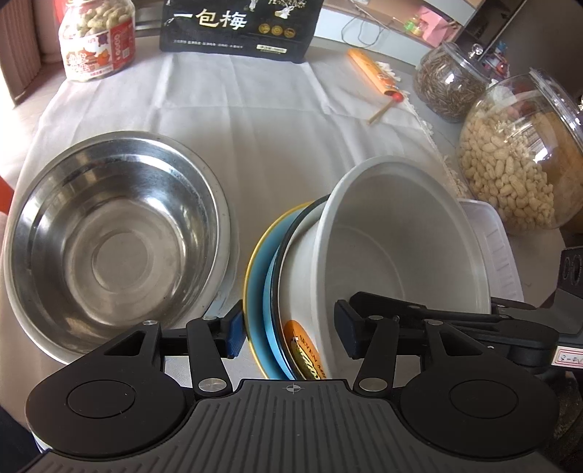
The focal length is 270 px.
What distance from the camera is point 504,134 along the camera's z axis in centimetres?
29.5

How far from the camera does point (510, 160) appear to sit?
286mm

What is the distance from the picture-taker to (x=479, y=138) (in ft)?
1.090

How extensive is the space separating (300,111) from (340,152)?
0.081m

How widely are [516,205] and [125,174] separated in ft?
1.617

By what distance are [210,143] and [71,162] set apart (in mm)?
149

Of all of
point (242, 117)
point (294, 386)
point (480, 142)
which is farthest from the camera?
point (480, 142)

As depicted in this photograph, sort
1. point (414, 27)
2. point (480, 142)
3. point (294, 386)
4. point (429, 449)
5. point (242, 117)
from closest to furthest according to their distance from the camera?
point (429, 449) → point (294, 386) → point (242, 117) → point (480, 142) → point (414, 27)

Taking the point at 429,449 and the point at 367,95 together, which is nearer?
the point at 429,449

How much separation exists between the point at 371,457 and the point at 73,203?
0.258m

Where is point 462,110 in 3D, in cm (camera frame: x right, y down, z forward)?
(34.4, -26.3, 42.7)

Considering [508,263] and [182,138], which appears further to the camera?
[508,263]

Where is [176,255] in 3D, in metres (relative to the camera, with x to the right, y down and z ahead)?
(-0.091, 0.012, 0.203)

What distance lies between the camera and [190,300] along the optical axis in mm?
158

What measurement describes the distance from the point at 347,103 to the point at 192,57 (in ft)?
0.823

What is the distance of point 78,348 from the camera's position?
4.65 inches

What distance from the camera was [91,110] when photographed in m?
0.241

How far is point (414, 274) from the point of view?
0.183 m

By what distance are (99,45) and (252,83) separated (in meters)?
0.232

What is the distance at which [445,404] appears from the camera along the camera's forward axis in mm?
48

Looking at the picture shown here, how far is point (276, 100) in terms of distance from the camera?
0.329m

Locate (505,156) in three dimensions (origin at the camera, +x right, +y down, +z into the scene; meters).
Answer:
(0.309, -0.121, 0.292)

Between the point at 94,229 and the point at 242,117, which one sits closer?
the point at 94,229
